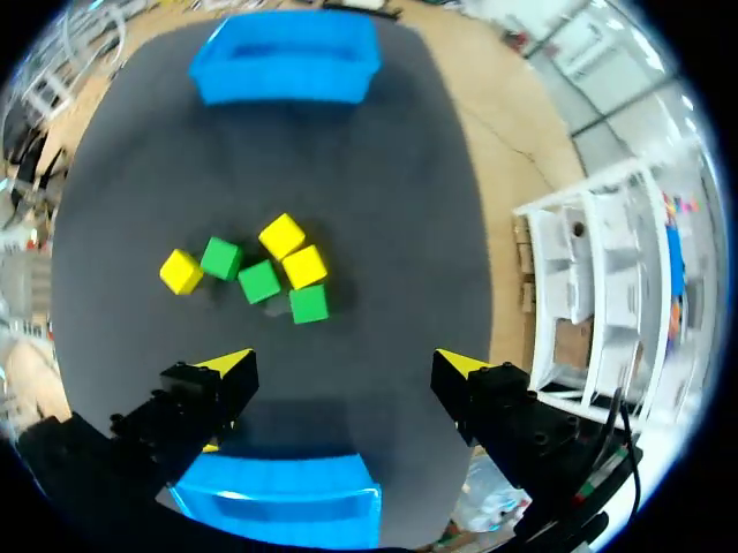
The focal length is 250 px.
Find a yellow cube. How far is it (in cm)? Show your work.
Position in the image: (283, 236)
Opposite edges: (268, 249), (296, 224)
Apparent size = sqrt((296 - 268)^2 + (249 - 224)^2) = 38 px
True size ≈ 3.3 cm
Distance = focal length * true size / apparent size = 250 * 3.3 / 38 = 21.7 cm
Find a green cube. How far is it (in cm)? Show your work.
Position in the image: (260, 282)
Opposite edges: (252, 266), (267, 298)
Apparent size = sqrt((267 - 252)^2 + (298 - 266)^2) = 35 px
True size ≈ 3.0 cm
Distance = focal length * true size / apparent size = 250 * 3.0 / 35 = 21.4 cm
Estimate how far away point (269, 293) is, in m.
0.200
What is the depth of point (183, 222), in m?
0.214
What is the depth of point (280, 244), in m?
0.206
